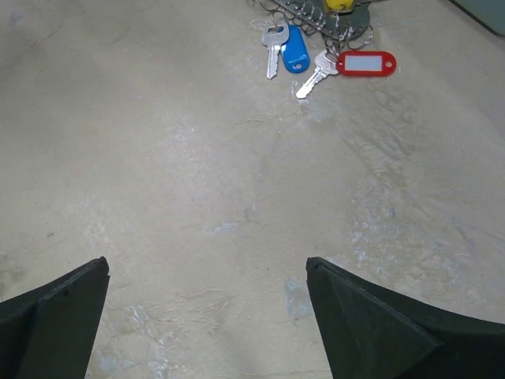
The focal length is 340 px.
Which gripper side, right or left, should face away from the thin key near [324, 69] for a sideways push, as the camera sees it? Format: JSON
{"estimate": "left"}

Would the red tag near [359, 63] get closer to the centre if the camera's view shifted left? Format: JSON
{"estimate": "no"}

